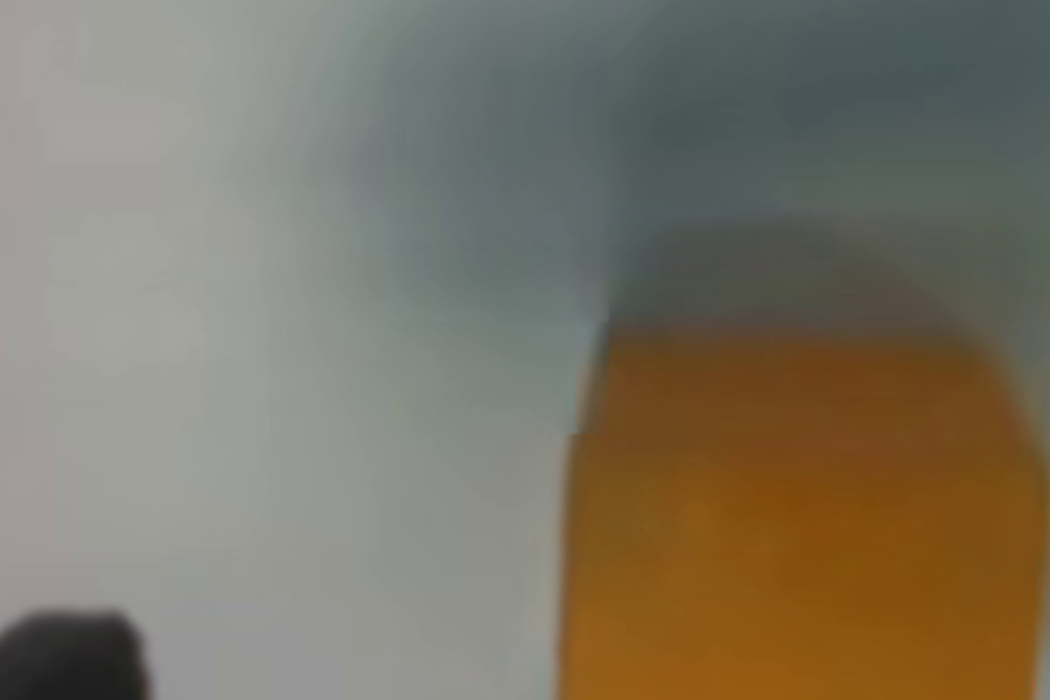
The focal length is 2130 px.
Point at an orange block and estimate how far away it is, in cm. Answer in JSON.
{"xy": [799, 607], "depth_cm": 17.0}
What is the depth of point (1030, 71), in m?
0.205
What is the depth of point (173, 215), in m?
0.201
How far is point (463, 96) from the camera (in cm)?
20.1
